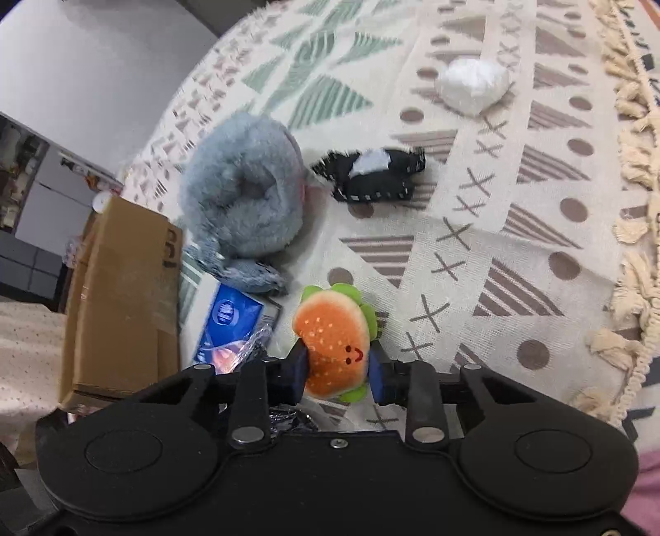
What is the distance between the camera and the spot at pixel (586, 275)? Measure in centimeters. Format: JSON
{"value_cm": 11.2}
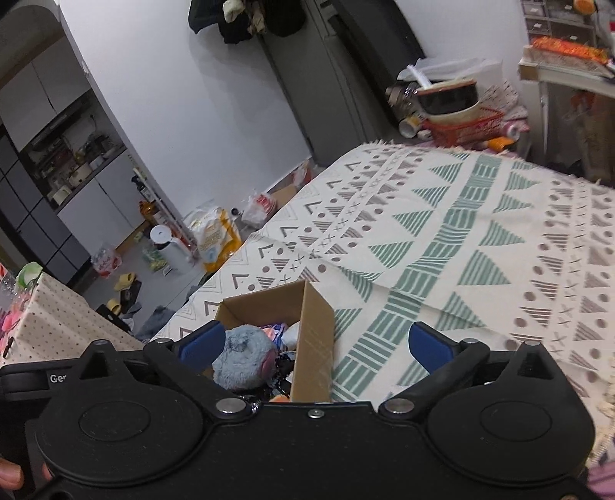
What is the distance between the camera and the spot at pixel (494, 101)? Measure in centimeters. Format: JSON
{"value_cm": 73.4}
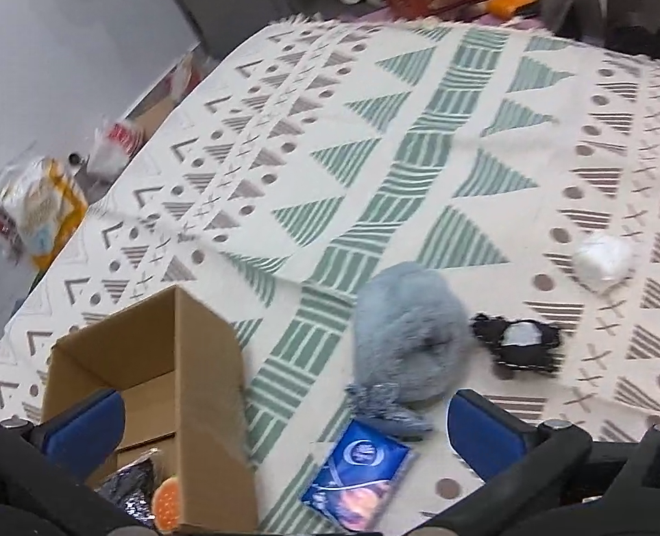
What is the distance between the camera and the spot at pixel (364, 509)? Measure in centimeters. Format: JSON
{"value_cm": 30.6}
